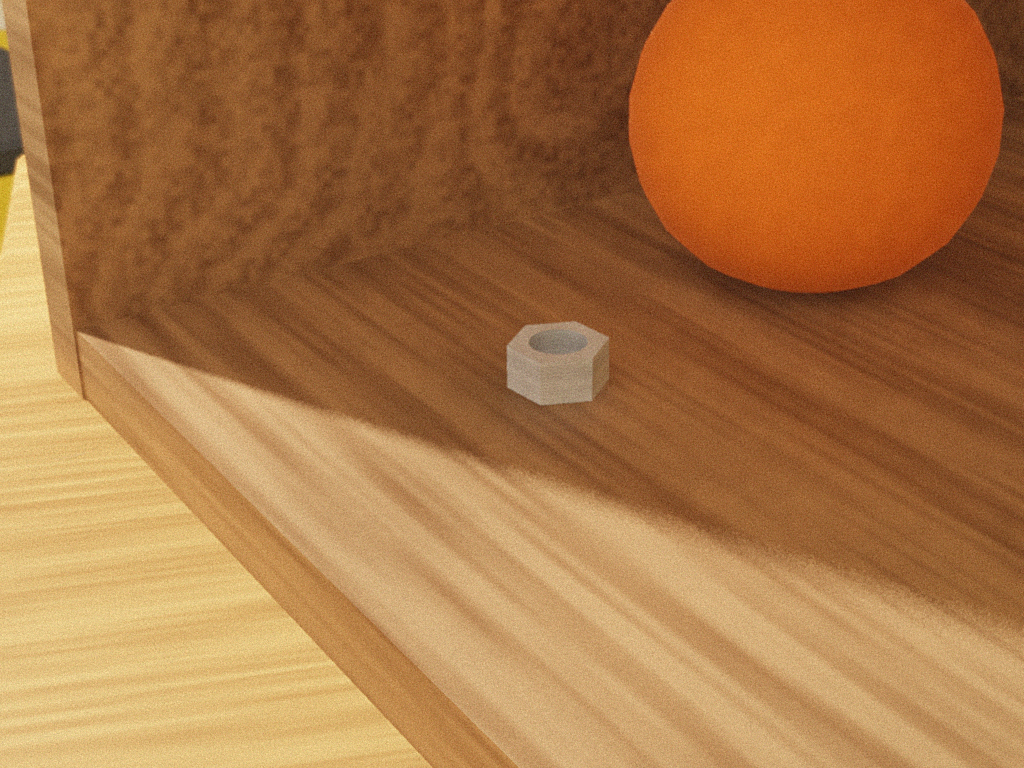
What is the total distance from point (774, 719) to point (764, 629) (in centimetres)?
2.0

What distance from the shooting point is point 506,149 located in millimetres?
375

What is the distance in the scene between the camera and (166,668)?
26.0cm

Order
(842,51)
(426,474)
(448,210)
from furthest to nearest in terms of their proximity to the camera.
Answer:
(448,210)
(842,51)
(426,474)

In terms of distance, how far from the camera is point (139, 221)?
334mm

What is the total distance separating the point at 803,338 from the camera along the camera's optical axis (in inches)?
12.82

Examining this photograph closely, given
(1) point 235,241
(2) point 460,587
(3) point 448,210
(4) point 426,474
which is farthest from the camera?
(3) point 448,210

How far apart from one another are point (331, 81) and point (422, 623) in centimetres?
14.2

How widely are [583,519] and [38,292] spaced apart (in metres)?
0.176

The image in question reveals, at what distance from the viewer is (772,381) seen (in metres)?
0.309

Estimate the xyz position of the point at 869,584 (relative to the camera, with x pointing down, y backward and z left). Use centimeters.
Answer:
(2.9, -25.0, -5.2)

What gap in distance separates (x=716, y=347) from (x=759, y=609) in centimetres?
8.7

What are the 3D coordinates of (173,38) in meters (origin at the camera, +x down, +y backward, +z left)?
(-0.065, -0.324, 0.064)

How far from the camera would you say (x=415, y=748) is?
24.2cm

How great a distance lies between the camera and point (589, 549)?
0.260m

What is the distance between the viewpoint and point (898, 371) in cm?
31.2

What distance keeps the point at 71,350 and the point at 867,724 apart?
0.608ft

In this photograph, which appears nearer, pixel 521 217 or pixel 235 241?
pixel 235 241

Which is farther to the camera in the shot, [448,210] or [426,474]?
[448,210]

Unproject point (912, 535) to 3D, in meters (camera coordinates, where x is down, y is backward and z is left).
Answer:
(0.023, -0.262, -0.061)

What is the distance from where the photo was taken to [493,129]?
14.62 inches

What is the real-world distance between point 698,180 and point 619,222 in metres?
0.065
